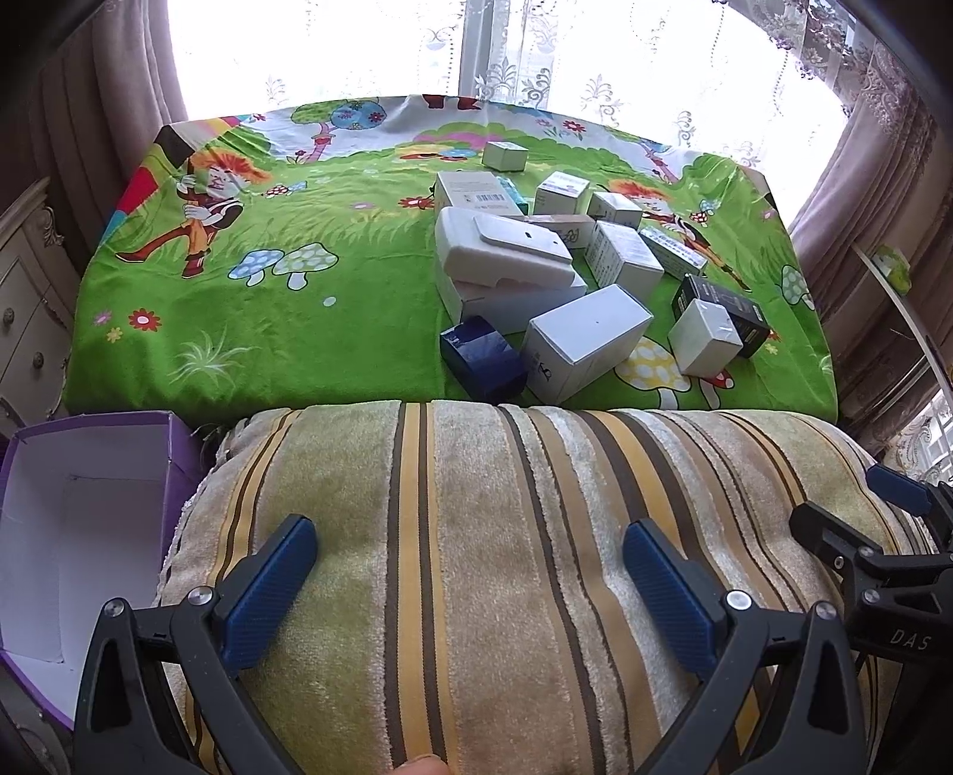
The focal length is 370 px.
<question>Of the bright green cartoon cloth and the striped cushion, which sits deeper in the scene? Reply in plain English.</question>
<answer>It would be the bright green cartoon cloth.</answer>
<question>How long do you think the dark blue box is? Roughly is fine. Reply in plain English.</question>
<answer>It comes to about 2 inches.</answer>
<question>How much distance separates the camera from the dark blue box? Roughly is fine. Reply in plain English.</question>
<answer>Its depth is about 8 inches.</answer>
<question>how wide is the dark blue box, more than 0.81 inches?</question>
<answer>yep</answer>
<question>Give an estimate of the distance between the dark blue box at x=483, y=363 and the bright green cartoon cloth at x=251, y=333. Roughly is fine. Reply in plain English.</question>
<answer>roughly 7 inches</answer>
